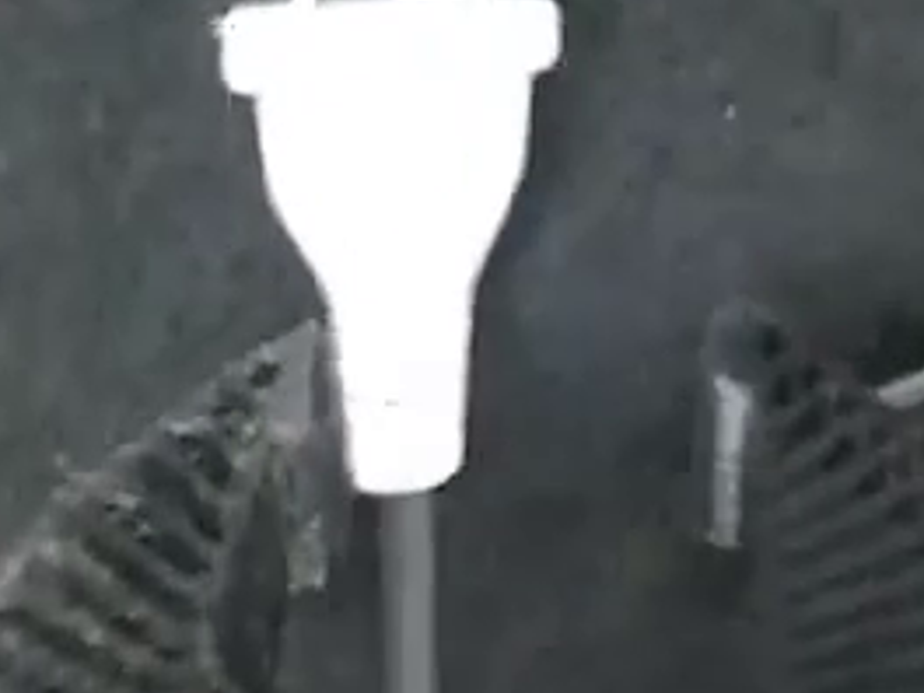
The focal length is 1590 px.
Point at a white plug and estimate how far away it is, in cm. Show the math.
Location: (390, 96)
Edge pixels: (260, 147), (526, 147)
Size in the image = 526 - 260 = 266 px
Actual size ~ 1.9 cm
Distance = focal length * actual size / size in the image = 1590 * 1.9 / 266 = 11.4 cm
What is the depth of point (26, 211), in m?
0.122
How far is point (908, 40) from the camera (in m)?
0.127
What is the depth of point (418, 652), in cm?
13.0
